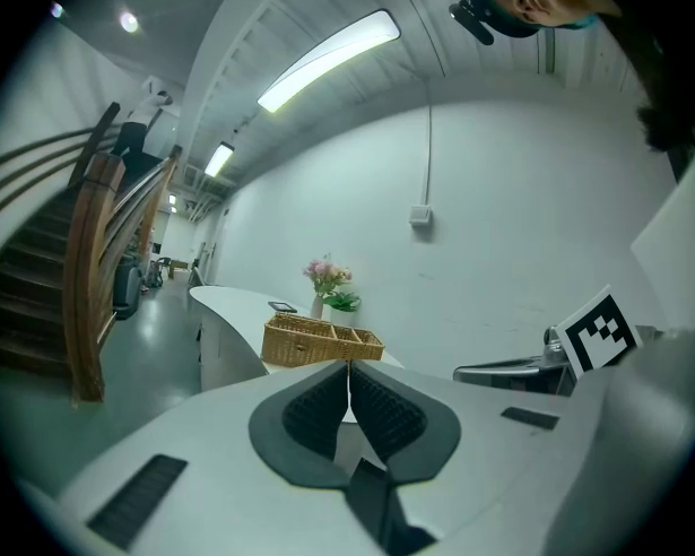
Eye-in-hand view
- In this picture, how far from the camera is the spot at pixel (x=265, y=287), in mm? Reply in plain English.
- From the viewpoint of this photo, the spot at pixel (x=265, y=287) is 1472 mm away.
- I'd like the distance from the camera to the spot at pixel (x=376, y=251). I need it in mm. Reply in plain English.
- The camera sees the spot at pixel (x=376, y=251) at a depth of 870 mm.
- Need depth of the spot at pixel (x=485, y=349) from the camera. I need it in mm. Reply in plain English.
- Along the camera's viewing axis, the spot at pixel (x=485, y=349) is 515 mm out.
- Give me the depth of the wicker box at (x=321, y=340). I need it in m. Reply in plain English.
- Seen from the camera, the wicker box at (x=321, y=340) lies at a depth of 0.399 m.
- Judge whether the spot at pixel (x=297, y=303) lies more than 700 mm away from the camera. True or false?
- True.
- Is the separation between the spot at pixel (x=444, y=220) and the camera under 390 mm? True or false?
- False.
